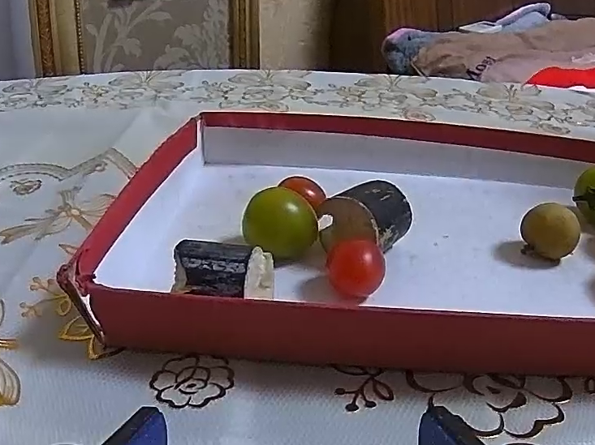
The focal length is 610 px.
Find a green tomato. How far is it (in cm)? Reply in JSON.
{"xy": [279, 222], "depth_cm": 27.8}
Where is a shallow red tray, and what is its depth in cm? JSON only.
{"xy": [459, 258], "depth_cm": 29.8}
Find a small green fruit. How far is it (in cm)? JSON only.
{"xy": [549, 229], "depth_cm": 28.5}
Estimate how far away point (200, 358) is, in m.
0.23
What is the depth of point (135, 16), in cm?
88.9
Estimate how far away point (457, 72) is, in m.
1.03
